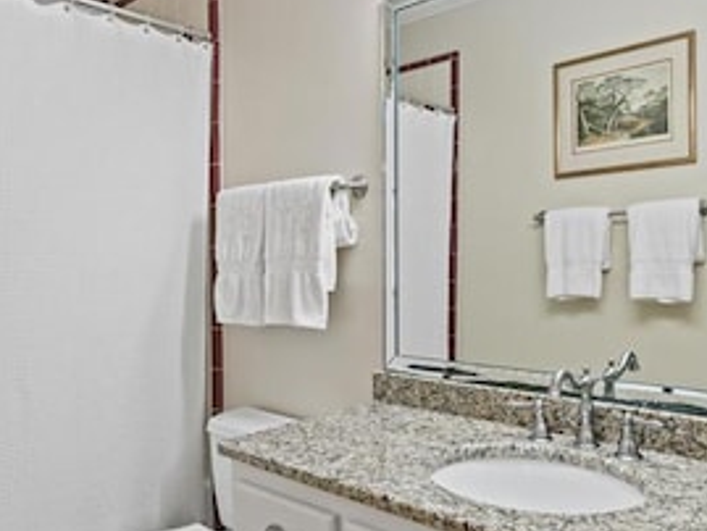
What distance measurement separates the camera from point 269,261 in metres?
2.07

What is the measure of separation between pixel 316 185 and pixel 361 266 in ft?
0.85

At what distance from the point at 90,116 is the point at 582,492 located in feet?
5.99

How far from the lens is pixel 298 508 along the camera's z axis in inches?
51.2

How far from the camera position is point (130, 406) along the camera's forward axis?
2.32 metres

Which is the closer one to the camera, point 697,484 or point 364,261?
point 697,484

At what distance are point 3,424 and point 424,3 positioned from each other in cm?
165

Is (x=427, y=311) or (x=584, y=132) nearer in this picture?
(x=584, y=132)

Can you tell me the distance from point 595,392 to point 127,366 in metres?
1.54

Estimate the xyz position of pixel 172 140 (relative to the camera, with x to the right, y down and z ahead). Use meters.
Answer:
(-0.59, -0.42, 2.40)

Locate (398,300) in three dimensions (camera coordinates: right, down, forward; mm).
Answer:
(133, 97, 1843)

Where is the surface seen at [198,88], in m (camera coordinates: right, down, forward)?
(-0.52, -0.61, 2.45)

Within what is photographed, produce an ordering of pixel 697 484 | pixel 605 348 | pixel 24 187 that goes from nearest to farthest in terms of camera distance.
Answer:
1. pixel 697 484
2. pixel 605 348
3. pixel 24 187

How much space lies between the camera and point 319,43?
203 centimetres

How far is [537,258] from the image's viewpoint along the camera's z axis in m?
1.54

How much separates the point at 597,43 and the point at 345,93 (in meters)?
0.77

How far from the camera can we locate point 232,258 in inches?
87.1

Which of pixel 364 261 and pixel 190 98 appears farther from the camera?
pixel 190 98

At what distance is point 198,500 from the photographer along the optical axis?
2515mm

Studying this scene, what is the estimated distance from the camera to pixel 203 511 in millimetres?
2529

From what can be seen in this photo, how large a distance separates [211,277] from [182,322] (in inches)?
7.3

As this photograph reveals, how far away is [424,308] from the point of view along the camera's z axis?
178cm

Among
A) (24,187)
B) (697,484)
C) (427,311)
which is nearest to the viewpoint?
(697,484)
